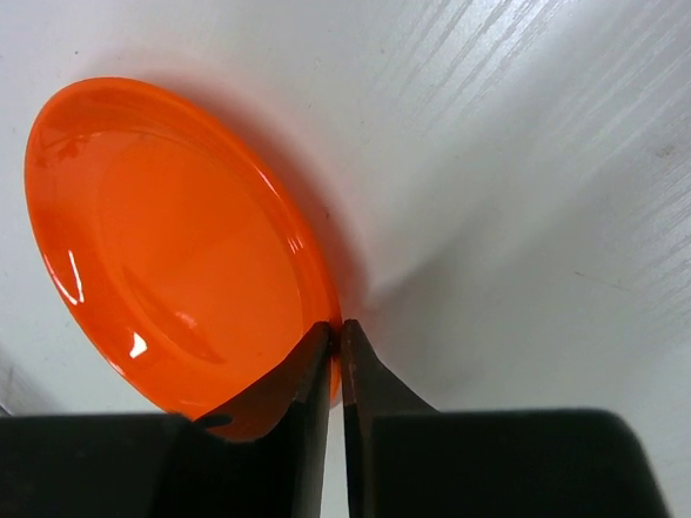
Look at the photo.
* **pixel <394, 219> depth (centimetres):** 13.8
* **pixel <82, 441> depth (centimetres):** 3.3
* **pixel <383, 24> depth (centimetres):** 11.6
* **pixel <451, 282> depth (centimetres):** 13.8
* **pixel <109, 192> depth (centimetres):** 18.3
